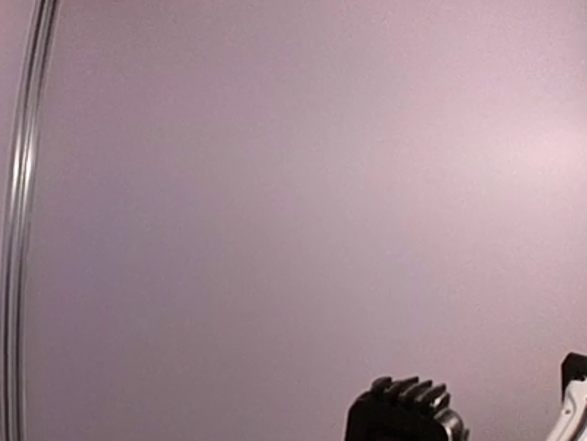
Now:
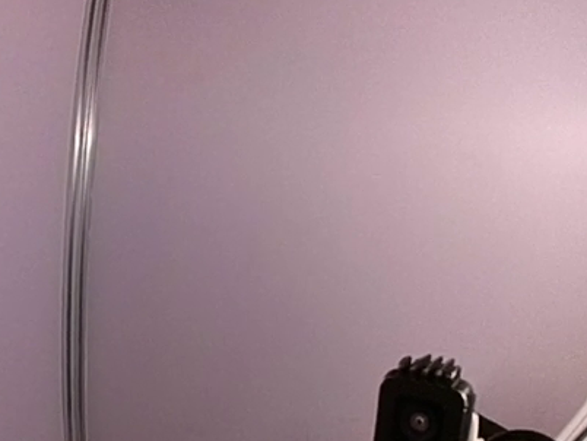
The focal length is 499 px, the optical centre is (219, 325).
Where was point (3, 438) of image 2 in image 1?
out of view
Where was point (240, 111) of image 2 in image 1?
[184, 128]
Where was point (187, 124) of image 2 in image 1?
[130, 143]
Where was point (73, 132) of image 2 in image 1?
[13, 150]
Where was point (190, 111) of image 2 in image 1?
[133, 129]
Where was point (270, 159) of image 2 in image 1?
[215, 178]
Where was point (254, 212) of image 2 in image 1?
[198, 232]
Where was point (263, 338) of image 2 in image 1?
[208, 364]
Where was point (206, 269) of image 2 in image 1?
[148, 293]
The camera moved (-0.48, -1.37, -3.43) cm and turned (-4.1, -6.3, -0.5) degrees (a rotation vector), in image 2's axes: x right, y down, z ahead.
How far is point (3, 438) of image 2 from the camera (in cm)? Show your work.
Match in image 1: out of view, so can't triangulate
Depth ≈ 75.1 cm
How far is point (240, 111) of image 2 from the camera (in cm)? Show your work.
Match in image 1: (184, 128)
Lens distortion: too large to triangulate
Depth ≈ 67.8 cm
